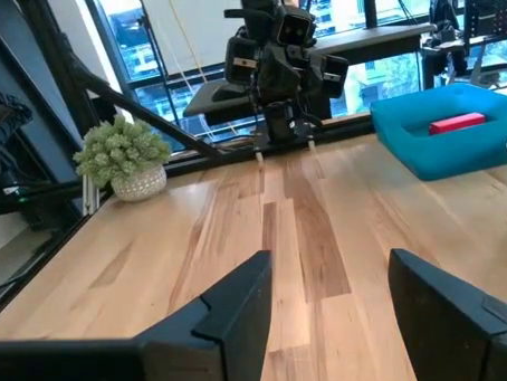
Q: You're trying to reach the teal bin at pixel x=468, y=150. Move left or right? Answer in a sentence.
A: In the photo, the teal bin at pixel x=468, y=150 is found to the right of the gripper.
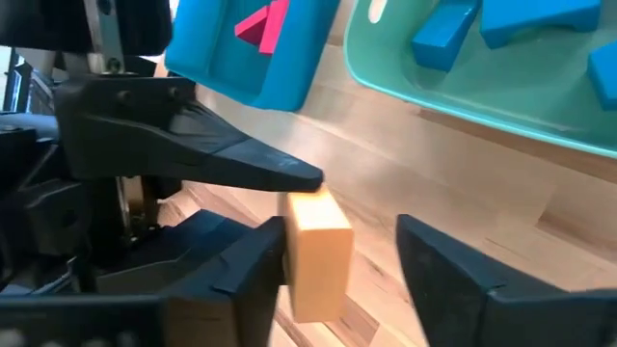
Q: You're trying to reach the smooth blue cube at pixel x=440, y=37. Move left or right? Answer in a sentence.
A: In the photo, the smooth blue cube at pixel x=440, y=37 is found to the right of the gripper.
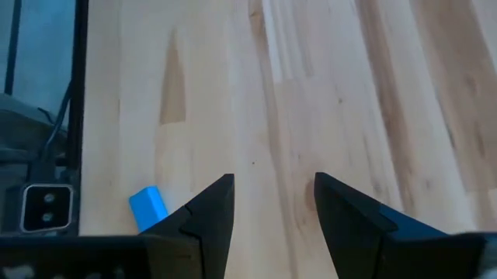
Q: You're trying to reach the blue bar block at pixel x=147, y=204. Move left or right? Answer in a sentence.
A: In the photo, the blue bar block at pixel x=147, y=204 is found to the left of the gripper.
